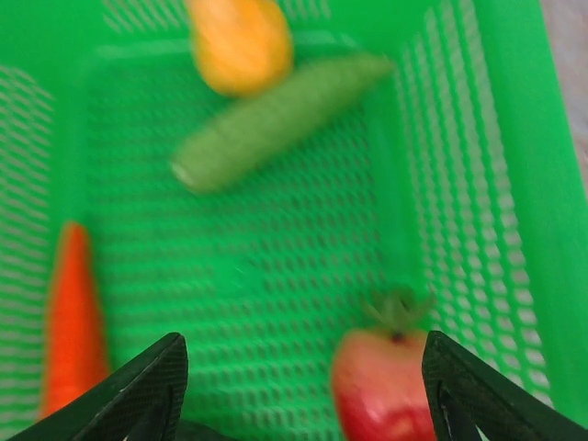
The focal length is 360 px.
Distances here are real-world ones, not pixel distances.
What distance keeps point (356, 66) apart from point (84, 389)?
0.215m

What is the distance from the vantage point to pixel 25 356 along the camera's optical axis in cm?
17.1

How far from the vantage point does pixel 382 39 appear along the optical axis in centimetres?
21.7

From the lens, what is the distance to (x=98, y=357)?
0.182 meters

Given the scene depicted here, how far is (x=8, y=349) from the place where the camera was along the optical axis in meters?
0.164

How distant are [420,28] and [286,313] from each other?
17.1 cm

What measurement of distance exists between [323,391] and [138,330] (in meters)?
0.109

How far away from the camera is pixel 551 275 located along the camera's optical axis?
0.122m

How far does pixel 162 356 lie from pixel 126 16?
211 mm

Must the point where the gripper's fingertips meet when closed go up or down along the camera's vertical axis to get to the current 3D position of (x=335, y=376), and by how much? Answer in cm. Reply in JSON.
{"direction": "down", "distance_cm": 3.8}

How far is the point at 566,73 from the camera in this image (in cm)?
24.0

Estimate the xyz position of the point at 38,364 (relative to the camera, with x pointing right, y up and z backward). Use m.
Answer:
(-0.128, -0.071, -0.175)

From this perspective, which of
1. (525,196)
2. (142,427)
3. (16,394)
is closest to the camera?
(142,427)

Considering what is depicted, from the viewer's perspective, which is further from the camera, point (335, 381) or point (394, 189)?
point (394, 189)

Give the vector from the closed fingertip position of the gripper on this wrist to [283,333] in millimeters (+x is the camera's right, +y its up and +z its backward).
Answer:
(-10, -28, -107)

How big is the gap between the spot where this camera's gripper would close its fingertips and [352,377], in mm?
79

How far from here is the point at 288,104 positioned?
0.190m

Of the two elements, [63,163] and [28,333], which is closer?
[28,333]

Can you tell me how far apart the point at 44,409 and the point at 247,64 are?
0.643 ft

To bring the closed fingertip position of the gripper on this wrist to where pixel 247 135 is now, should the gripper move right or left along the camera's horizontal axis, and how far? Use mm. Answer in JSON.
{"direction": "left", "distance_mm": 28}

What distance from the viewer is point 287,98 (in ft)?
0.628

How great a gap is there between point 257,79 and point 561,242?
15.6 cm

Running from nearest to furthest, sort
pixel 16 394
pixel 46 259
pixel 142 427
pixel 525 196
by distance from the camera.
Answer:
pixel 142 427 < pixel 525 196 < pixel 16 394 < pixel 46 259

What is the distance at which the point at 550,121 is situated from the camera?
4.89 inches

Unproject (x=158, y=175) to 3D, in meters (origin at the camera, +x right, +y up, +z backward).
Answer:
(-0.084, 0.028, -0.216)

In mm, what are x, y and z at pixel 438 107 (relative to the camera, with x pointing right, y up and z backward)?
(70, 56, -177)

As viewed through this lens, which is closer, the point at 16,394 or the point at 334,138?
the point at 16,394
